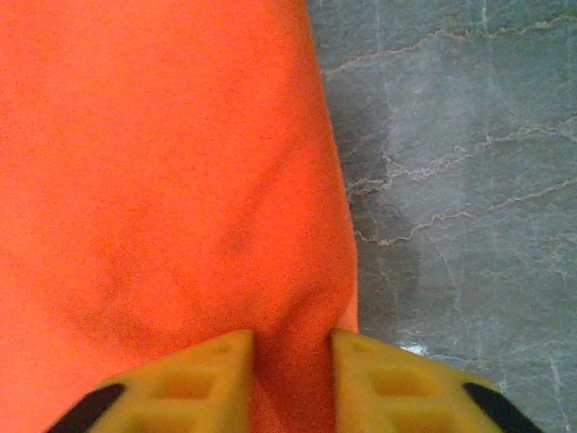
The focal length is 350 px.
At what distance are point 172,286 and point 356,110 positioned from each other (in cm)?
7.0

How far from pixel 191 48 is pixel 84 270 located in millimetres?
69

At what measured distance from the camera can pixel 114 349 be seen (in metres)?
0.103

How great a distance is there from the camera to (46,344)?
4.18 inches

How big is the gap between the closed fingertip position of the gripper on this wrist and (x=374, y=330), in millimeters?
28

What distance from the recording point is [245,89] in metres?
0.088

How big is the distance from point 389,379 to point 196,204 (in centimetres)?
6.3

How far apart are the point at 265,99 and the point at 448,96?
1.83 inches

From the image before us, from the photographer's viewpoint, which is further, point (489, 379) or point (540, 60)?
point (489, 379)

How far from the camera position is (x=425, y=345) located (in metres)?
0.105

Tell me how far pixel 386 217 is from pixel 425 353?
0.044m

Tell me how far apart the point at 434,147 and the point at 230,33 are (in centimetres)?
5.9

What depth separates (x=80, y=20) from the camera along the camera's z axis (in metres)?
0.090

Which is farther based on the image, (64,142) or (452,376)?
(64,142)

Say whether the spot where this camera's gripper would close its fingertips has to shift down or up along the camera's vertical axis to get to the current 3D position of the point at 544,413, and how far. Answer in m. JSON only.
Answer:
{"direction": "down", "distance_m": 0.025}

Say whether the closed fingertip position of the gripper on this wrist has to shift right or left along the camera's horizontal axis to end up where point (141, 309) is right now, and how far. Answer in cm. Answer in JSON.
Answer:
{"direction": "left", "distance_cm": 4.4}

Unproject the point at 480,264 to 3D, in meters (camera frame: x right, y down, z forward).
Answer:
(0.052, 0.014, 0.098)

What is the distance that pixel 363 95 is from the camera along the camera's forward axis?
0.300ft

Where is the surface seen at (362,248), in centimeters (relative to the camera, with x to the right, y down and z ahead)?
(2.0, 1.0, 10.1)

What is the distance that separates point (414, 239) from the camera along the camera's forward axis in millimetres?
98

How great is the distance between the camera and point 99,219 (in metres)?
0.099

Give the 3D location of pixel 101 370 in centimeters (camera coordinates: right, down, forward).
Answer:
(-5.7, 4.7, 10.5)

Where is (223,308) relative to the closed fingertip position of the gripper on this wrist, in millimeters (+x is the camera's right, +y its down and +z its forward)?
(-19, -9, 2)

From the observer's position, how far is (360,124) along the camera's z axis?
3.66 inches
